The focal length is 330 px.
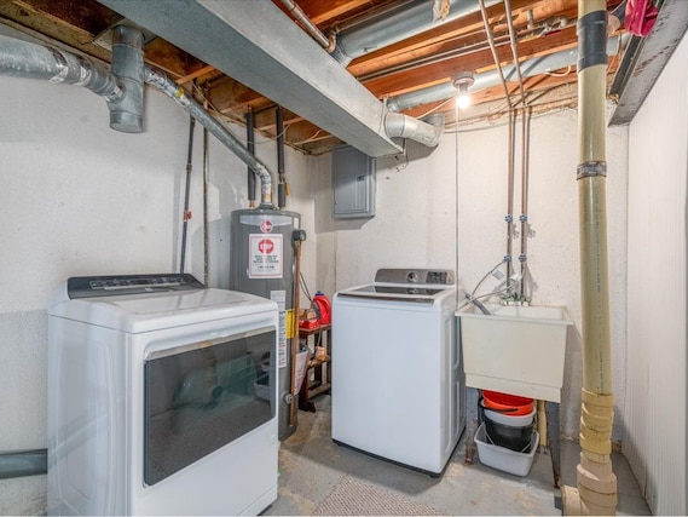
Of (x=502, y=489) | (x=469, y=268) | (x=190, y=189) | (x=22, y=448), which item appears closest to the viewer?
(x=22, y=448)

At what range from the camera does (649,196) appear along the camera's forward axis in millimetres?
1709

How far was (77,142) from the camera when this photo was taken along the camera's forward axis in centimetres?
168

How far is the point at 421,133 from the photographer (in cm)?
244

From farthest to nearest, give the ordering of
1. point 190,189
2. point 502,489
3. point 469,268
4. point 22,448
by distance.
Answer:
point 469,268 > point 190,189 > point 502,489 > point 22,448

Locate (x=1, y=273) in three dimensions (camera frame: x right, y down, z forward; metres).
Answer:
(-1.56, 0.07, 1.45)

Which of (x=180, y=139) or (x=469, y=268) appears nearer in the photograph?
(x=180, y=139)

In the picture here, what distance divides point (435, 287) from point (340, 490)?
1.44 meters

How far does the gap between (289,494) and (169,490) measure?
2.50 ft

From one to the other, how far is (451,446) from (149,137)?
269cm

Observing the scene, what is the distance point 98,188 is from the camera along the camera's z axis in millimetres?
1763

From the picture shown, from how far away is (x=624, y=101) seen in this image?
1859 mm

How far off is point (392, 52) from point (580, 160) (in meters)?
1.19

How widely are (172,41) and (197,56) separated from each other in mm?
113

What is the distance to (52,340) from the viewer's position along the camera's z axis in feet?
4.70

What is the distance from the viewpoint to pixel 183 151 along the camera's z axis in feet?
7.16

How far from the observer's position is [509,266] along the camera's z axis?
246 centimetres

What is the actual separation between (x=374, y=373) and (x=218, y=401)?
3.28 ft

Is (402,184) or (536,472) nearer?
(536,472)

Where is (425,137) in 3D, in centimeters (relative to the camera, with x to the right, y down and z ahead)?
(59, -89, 250)

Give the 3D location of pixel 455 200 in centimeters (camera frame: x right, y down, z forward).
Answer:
(87, -46, 268)

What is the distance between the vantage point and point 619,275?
2.19 metres

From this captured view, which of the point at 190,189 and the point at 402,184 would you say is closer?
the point at 190,189
